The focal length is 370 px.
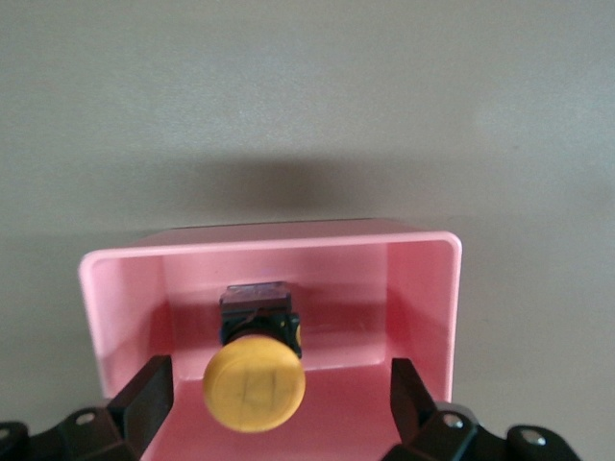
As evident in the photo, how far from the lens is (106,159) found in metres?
0.190

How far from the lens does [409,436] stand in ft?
0.387

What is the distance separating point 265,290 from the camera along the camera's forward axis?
19.9 centimetres

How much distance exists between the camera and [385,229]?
0.166m

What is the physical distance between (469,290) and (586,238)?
0.269 ft

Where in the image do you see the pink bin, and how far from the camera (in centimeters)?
(270,242), 14.0 centimeters

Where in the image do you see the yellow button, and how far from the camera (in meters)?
[254,386], 0.135 meters

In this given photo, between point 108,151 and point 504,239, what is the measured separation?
229mm

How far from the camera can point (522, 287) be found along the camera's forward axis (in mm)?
234

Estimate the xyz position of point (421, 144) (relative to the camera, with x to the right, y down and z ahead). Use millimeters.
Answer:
(62, -49, 207)

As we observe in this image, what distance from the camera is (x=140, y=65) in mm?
183

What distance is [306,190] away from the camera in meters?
0.205

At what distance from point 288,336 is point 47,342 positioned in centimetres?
14.2

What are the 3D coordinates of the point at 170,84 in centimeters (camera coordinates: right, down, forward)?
(-7.0, -7.5, 18.6)

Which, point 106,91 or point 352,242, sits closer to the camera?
point 352,242

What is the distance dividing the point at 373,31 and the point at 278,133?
0.236ft

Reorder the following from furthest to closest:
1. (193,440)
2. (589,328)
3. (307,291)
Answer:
(589,328) → (307,291) → (193,440)

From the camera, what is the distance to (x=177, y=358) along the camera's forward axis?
215mm

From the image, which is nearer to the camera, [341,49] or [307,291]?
[341,49]
